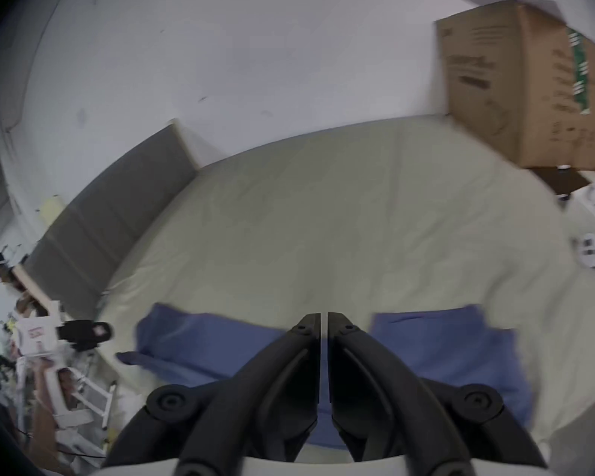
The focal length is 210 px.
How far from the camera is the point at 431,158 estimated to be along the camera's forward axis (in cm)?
51.0

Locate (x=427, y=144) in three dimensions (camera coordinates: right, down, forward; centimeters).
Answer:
(43.0, -31.6, 57.9)

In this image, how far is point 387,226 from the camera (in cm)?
39.0

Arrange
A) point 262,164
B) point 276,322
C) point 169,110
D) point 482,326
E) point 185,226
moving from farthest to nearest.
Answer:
point 169,110, point 262,164, point 185,226, point 276,322, point 482,326

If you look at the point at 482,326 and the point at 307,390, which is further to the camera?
the point at 482,326

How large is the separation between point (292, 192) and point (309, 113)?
0.613 meters

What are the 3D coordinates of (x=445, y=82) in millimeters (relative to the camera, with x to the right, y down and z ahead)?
(688, -745, 661)

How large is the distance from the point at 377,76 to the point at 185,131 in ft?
3.773

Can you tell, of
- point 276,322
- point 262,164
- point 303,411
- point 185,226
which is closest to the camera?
point 303,411

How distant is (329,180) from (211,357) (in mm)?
517

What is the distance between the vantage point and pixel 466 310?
223 mm

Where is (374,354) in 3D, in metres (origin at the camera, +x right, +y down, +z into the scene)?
(0.027, 0.044, 0.068)

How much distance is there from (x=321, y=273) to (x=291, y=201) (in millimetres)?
265

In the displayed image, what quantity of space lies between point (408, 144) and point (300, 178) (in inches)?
15.36

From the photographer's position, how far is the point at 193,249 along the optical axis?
1.876 ft

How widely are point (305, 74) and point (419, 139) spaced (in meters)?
0.618

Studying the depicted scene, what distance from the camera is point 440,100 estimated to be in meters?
0.733

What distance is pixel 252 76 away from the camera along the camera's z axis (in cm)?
85.5

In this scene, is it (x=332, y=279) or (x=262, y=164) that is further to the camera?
(x=262, y=164)

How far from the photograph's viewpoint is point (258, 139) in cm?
111.0

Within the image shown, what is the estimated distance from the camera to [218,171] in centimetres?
104.9

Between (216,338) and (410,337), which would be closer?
(410,337)

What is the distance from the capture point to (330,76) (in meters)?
0.798
